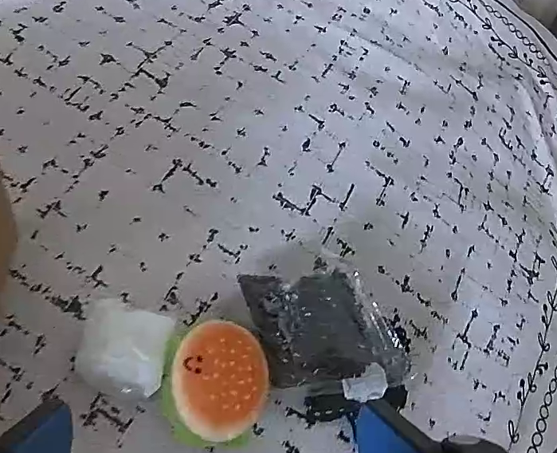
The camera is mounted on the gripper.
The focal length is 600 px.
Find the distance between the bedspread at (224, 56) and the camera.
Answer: 394 mm.
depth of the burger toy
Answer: 257 mm.
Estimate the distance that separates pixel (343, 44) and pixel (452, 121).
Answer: 104 mm.
